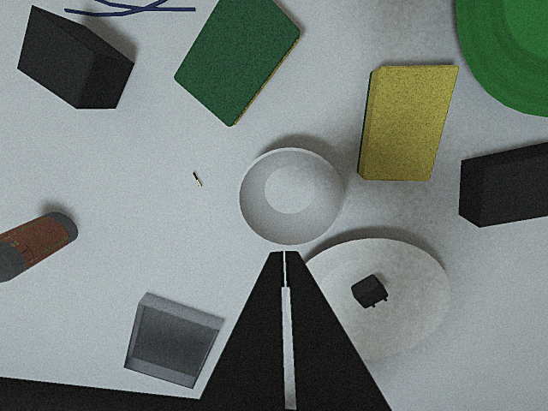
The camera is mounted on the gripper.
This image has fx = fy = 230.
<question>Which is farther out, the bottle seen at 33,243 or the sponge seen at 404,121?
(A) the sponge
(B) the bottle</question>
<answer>B</answer>
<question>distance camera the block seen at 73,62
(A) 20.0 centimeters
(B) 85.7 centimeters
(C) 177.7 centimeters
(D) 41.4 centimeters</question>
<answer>A</answer>
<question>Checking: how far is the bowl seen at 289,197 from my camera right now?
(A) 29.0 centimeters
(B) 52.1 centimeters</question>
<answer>A</answer>
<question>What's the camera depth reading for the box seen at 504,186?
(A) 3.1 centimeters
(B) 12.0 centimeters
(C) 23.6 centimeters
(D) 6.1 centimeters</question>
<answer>C</answer>
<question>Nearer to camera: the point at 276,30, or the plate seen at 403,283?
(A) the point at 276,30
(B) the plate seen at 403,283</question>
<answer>A</answer>
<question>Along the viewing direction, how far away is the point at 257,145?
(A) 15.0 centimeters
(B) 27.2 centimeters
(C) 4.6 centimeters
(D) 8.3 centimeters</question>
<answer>B</answer>
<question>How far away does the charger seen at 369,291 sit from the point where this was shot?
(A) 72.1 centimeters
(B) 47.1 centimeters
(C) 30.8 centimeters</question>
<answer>C</answer>
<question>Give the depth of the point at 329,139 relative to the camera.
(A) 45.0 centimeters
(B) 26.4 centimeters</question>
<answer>B</answer>
